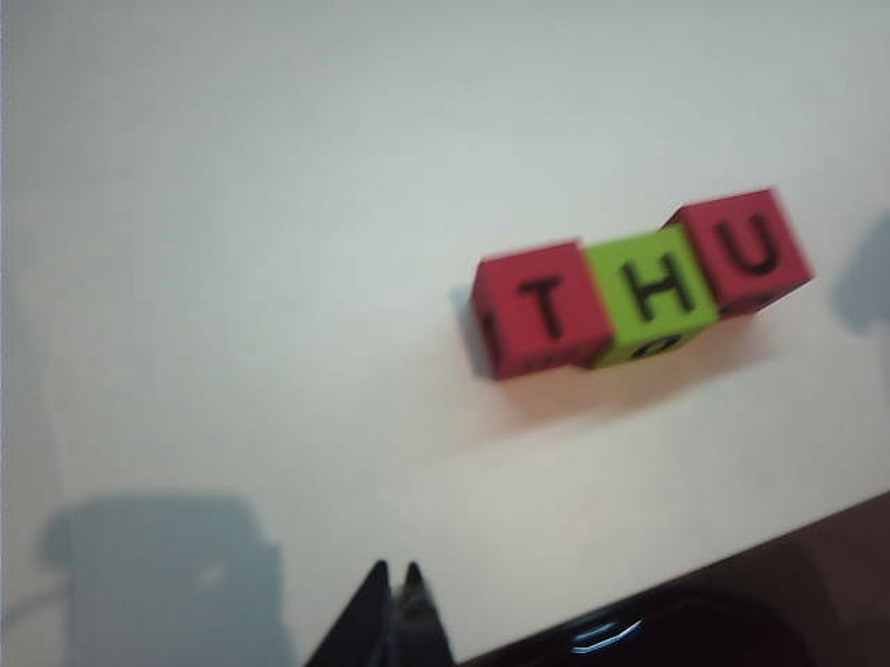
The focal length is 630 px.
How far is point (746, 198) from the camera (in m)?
0.313
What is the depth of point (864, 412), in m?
0.334
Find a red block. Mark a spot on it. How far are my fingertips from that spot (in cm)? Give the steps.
Where the fingertips would meet: pixel (395, 587), depth: about 9.5 cm
Red block: pixel (538, 306), depth: about 28.9 cm
Forward = object depth - fingertip depth = 28.9 - 9.5 = 19.4 cm
Right of the fingertips: about 4.7 cm
Down from the fingertips: about -5.1 cm
Straight-line distance = sqrt(forward^2 + right^2 + down^2) = sqrt(19.4^2 + 4.7^2 + (-5.1)^2) = 20.6 cm
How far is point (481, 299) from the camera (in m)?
0.307
